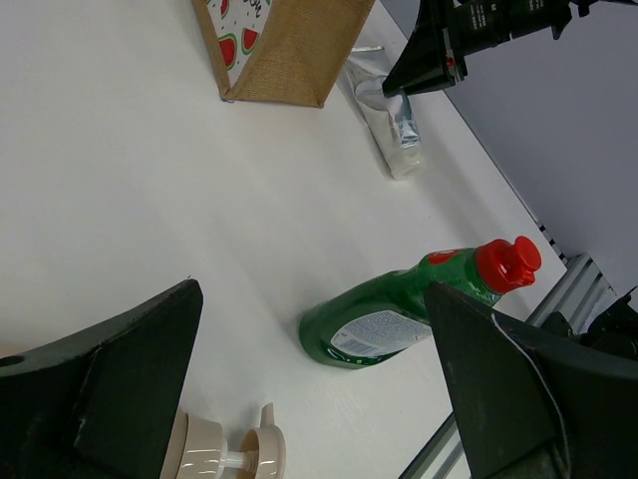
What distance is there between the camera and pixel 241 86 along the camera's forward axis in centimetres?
40.7

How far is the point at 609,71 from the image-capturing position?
592 mm

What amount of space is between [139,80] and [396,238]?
1.050 feet

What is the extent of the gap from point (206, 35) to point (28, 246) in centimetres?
30.2

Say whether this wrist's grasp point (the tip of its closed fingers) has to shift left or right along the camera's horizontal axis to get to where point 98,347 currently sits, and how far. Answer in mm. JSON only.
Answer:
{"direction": "left", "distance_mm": 47}

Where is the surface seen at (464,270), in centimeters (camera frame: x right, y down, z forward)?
(8.4, 1.6, 22.6)

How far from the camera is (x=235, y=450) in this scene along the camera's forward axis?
28.0 cm

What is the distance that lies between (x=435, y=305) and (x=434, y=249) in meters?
0.36

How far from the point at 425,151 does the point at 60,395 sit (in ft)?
1.87

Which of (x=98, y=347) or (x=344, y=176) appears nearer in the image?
(x=98, y=347)

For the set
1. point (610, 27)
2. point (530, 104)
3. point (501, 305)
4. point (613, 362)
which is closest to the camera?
point (613, 362)

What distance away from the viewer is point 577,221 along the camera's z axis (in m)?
0.69

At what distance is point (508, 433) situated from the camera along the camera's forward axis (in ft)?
0.29

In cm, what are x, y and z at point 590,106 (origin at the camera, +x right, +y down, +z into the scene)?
(43.7, -22.1, 62.1)

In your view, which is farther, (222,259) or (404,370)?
(404,370)

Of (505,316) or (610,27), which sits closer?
(505,316)

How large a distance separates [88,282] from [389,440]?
11.09 inches

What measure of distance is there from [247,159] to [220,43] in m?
0.14

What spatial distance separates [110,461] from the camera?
0.09 m

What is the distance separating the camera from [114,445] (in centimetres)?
8.8

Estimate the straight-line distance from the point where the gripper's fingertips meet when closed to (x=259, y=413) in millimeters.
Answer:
194

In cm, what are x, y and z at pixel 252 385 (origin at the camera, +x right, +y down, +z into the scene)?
(-5.4, 11.3, 30.7)

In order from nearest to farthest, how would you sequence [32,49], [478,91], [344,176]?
[32,49] → [344,176] → [478,91]

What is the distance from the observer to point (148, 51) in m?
0.40

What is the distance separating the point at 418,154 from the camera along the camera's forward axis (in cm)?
50.0

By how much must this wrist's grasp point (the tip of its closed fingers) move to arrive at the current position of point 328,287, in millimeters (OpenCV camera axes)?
(10, 25, 235)

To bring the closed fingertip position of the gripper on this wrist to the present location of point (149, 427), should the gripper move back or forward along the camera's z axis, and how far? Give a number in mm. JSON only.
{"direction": "back", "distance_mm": 44}
